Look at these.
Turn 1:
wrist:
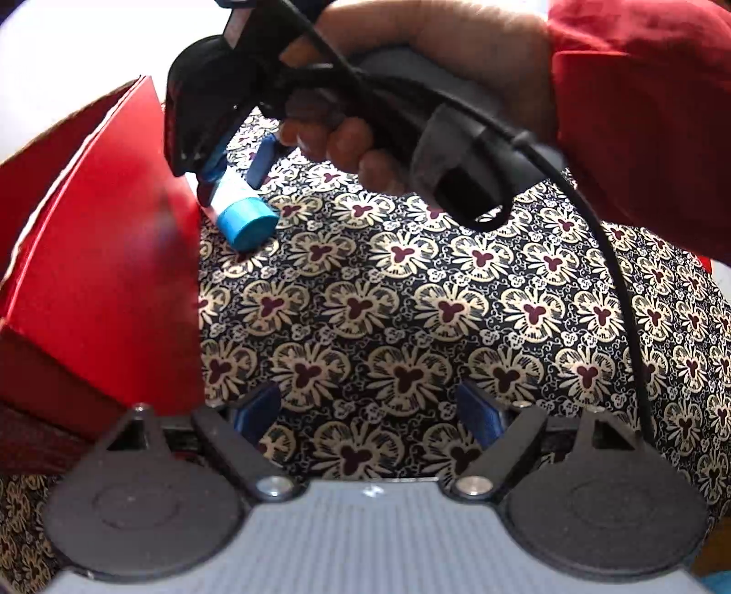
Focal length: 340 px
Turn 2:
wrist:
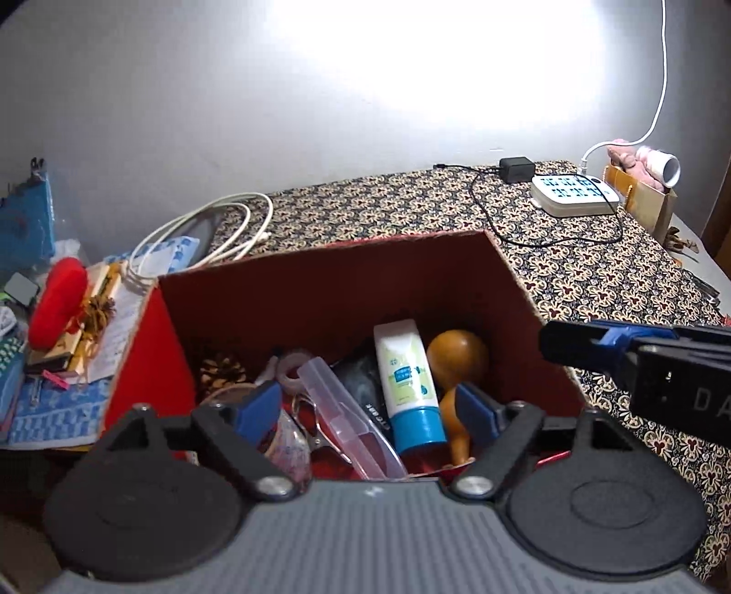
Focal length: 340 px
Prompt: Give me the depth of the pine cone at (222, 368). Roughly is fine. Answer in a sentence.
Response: From the lens, the pine cone at (222, 368) is about 284 millimetres away.

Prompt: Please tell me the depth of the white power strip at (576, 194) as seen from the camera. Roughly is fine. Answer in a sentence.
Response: The white power strip at (576, 194) sits 485 millimetres from the camera.

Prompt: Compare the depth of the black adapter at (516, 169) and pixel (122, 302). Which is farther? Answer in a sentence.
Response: Ranking the black adapter at (516, 169) and pixel (122, 302) by depth, the farther comes out as the black adapter at (516, 169).

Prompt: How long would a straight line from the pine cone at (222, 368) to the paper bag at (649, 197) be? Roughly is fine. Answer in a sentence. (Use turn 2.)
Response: A string stretched from the pine cone at (222, 368) to the paper bag at (649, 197) would measure 735 millimetres.

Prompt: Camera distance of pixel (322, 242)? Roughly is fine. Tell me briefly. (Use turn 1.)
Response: The image puts pixel (322, 242) at a depth of 221 millimetres.

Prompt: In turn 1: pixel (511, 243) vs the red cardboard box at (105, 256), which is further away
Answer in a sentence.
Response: Checking pixel (511, 243) against the red cardboard box at (105, 256), the farther from the camera turns out to be pixel (511, 243).

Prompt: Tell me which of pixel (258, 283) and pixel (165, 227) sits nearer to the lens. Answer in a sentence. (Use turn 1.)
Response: Of pixel (165, 227) and pixel (258, 283), the one nearer the lens is pixel (165, 227).

